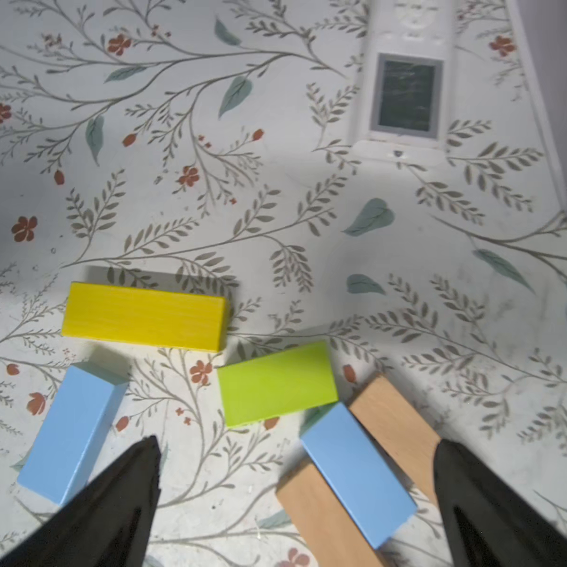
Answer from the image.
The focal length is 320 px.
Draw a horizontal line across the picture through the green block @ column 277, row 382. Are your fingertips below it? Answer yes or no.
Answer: Yes.
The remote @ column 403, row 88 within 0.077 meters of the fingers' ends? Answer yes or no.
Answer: No.
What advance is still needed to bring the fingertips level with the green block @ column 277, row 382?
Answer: Approx. 66 millimeters.
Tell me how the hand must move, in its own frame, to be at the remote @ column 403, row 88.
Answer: Right: 59 millimeters; up: 98 millimeters; forward: 155 millimeters.
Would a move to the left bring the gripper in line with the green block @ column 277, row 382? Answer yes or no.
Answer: Yes.
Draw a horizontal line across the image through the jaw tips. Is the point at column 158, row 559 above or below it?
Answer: Below.
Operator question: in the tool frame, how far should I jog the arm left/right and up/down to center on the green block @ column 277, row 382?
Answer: Left: 14 millimeters; down: 34 millimeters.
